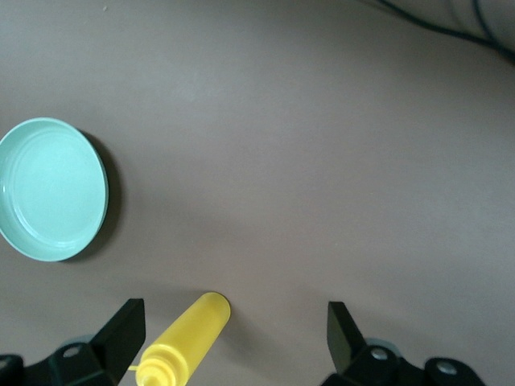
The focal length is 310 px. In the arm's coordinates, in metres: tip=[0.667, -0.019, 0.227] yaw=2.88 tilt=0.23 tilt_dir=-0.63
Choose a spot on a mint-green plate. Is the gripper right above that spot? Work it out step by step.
Mint-green plate: at (52, 173)
Going straight down, the gripper lands at: (288, 236)
Offset right in the image ≈ -0.341 m
Offset up in the image ≈ 0.085 m
Image right, in the arm's axes = (cos(yaw), sin(yaw)) = (cos(2.88), sin(2.88)) = (-0.966, 0.259)
Image up, in the arm's axes = (-sin(yaw), cos(yaw)) = (-0.259, -0.966)
Move = offset right · image right + offset up · image up = -0.341 · (-0.966, 0.259) + 0.085 · (-0.259, -0.966) = (0.307, -0.170) m
New position = tip + move = (0.667, -0.019) + (0.307, -0.170) = (0.974, -0.189) m
Distance to move = √(0.307² + (-0.170)²) = 0.351 m
Lined up (within 0.02 m)? 0.351 ≥ 0.02, so no
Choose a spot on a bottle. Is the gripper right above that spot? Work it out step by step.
Bottle: at (170, 359)
Going straight down, the gripper lands at: (288, 236)
Offset right in the image ≈ -0.086 m
Offset up in the image ≈ -0.087 m
Image right, in the arm's axes = (cos(yaw), sin(yaw)) = (cos(2.88), sin(2.88)) = (-0.966, 0.259)
Image up, in the arm's axes = (-sin(yaw), cos(yaw)) = (-0.259, -0.966)
Move = offset right · image right + offset up · image up = -0.086 · (-0.966, 0.259) + (-0.087) · (-0.259, -0.966) = (0.106, 0.062) m
New position = tip + move = (0.667, -0.019) + (0.106, 0.062) = (0.773, 0.043) m
Distance to move = √(0.106² + 0.062²) = 0.123 m
Lined up (within 0.02 m)? 0.123 ≥ 0.02, so no
